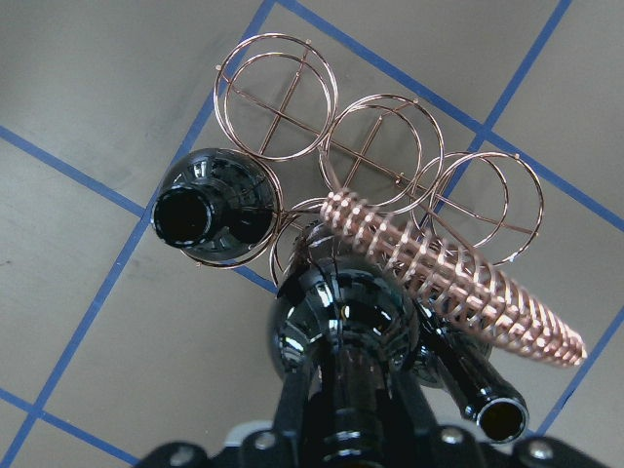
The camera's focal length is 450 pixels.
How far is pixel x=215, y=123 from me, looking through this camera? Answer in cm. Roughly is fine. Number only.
43
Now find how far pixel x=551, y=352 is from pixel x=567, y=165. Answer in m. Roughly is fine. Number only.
0.37
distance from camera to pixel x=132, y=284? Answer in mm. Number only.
447
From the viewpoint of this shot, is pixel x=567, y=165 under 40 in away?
yes
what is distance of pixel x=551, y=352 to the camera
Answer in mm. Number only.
135
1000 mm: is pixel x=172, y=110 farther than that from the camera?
no
